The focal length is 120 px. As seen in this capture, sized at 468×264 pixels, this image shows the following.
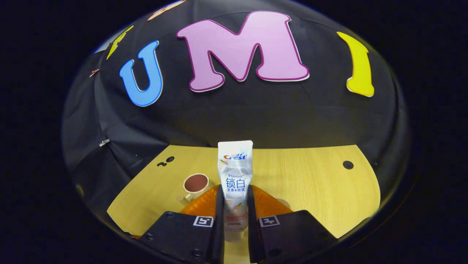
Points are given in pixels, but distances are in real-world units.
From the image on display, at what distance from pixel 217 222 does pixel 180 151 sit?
624 millimetres

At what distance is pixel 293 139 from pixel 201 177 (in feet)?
1.232

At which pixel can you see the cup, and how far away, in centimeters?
[195,183], 31.2 centimeters

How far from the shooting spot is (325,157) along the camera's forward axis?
37.5cm

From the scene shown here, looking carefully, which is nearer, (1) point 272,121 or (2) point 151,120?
(1) point 272,121

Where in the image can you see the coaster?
(283, 202)

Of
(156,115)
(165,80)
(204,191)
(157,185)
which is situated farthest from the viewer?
(156,115)

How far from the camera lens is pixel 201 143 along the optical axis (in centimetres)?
57.4

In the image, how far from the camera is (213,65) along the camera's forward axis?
0.282 metres

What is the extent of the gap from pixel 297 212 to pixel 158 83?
0.520 meters

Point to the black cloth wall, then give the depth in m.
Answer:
(234, 120), 0.425 m

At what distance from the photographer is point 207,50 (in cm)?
25.0

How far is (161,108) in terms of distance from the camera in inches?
16.77

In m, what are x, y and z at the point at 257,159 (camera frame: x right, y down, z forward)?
(0.097, 0.112, 0.478)

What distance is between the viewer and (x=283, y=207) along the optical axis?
0.266 feet

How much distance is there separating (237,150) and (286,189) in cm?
28.8

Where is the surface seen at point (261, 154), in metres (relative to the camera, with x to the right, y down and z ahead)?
(0.115, 0.095, 0.500)

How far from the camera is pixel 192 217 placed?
0.062 m

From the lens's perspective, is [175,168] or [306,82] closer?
[306,82]

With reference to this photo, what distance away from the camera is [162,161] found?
0.542m

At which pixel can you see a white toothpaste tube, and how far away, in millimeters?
[235, 172], 130 millimeters
